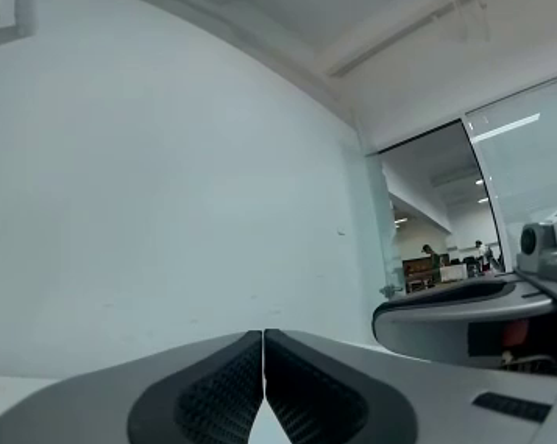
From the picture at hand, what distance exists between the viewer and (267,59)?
152.0 cm

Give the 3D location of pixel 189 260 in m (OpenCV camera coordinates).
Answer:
(-0.315, 0.140, 0.797)

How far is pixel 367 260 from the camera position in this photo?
166.7cm

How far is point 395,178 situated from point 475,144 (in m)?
1.269

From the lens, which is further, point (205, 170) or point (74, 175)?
point (205, 170)

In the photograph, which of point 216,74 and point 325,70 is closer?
point 216,74

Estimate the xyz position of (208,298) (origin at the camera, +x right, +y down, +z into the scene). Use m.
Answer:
(-0.255, 0.282, 0.816)

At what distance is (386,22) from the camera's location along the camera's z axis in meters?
1.546

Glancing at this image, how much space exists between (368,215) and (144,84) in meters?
1.702

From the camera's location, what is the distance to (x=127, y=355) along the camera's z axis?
58.4 centimetres

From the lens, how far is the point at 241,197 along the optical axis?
1008 millimetres

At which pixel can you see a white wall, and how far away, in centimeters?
(77,215), 56.7 centimeters

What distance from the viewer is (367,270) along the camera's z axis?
1.650m

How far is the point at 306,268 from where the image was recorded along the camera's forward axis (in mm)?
1201

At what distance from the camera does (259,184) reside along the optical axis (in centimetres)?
109.7

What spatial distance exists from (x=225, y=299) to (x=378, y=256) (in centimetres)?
135.4

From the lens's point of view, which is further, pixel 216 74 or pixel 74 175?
pixel 216 74

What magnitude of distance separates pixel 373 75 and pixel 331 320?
6.785 feet
